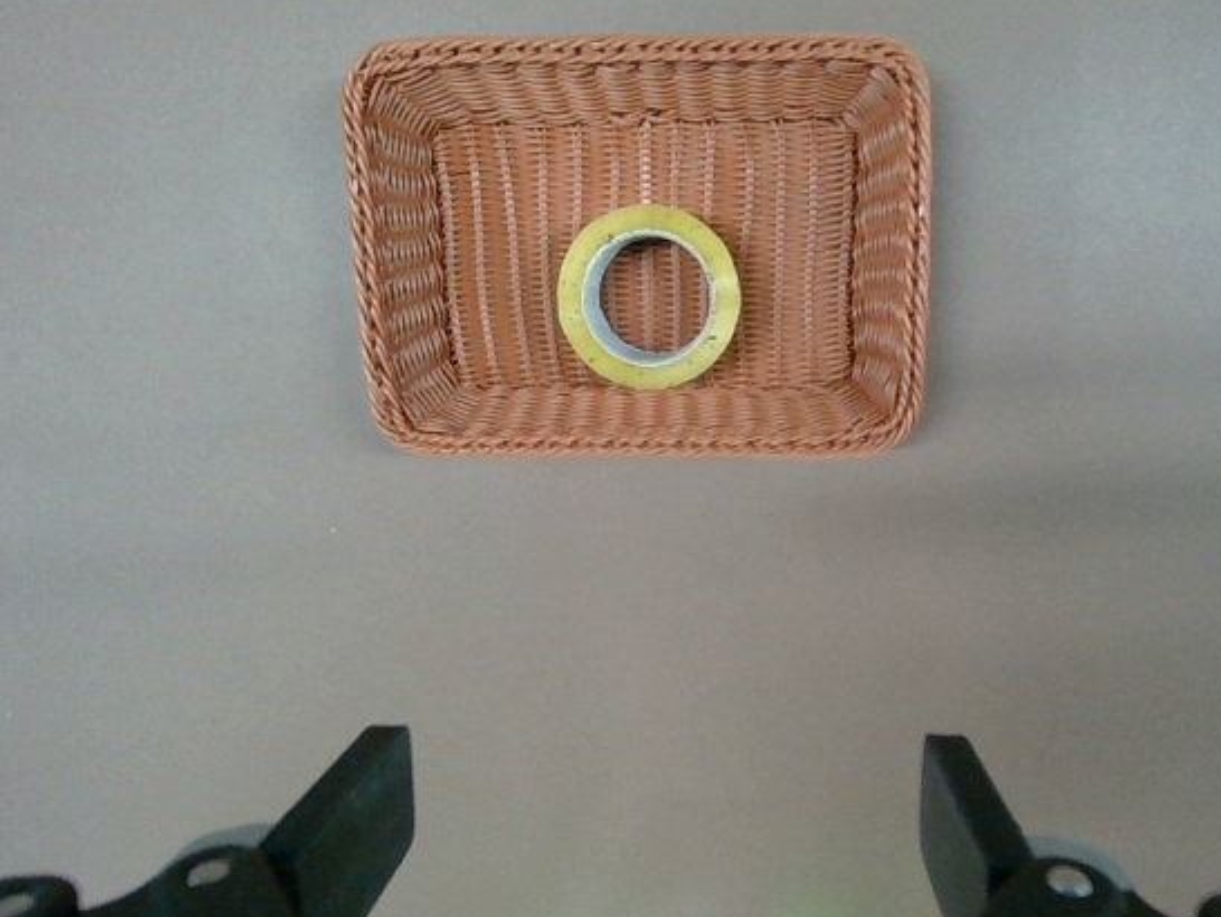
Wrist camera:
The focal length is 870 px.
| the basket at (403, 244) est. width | 24.3cm |
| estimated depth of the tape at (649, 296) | 58.2cm |
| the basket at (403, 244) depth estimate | 54.7cm |
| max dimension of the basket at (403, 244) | 34.5cm |
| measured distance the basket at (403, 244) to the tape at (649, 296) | 15.9cm |
